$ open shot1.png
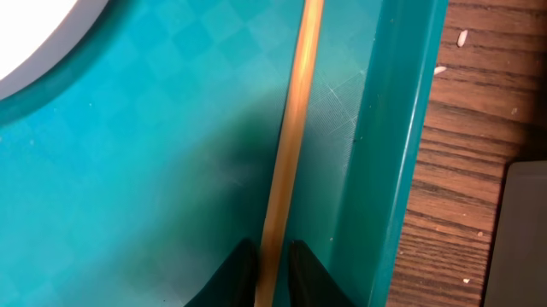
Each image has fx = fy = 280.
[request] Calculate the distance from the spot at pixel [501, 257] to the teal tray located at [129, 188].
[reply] Just about 13.5 centimetres.
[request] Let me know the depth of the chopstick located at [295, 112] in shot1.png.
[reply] About 9.9 centimetres.
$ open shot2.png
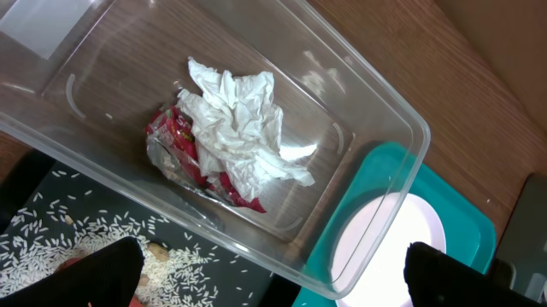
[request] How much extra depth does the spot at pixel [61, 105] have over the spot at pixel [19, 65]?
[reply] The spot at pixel [61, 105] sits 3.3 centimetres further back.
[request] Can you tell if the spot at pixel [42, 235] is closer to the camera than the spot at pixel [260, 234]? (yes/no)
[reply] yes
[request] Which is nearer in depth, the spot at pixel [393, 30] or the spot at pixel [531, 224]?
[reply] The spot at pixel [393, 30], I think.
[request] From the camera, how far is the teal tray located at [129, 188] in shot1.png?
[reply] 10.3 centimetres from the camera.
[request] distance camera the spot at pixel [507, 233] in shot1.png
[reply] 9.4 centimetres, roughly.
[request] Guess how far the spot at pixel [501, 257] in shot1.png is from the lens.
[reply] Looks like 9.5 centimetres.
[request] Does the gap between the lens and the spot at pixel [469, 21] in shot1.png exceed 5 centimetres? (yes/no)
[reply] yes
